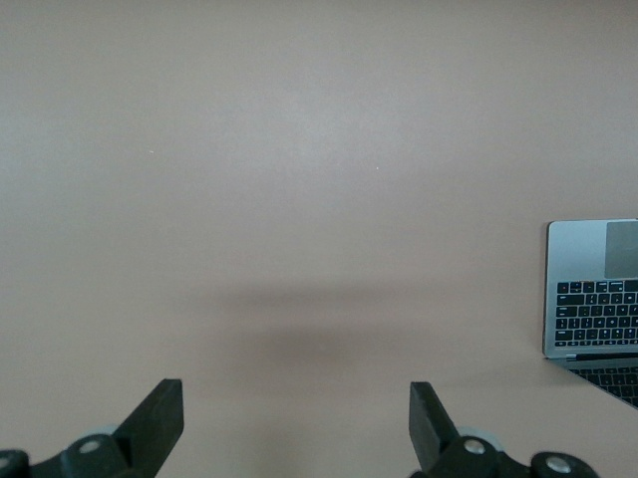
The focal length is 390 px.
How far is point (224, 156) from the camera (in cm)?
55.9
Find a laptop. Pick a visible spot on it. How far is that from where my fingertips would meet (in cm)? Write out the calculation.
Where the fingertips would meet: at (297, 389), depth ≈ 16.4 cm
Laptop: at (588, 259), depth ≈ 56.7 cm
Forward = object depth - fingertip depth = 56.7 - 16.4 = 40.3 cm
Right of the fingertips ≈ 40.5 cm
Down from the fingertips ≈ -3.8 cm
Straight-line distance = √(forward² + right² + down²) = √(40.3² + 40.5² + (-3.8)²) = 57.3 cm
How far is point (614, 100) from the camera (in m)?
0.545
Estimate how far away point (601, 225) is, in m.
0.561
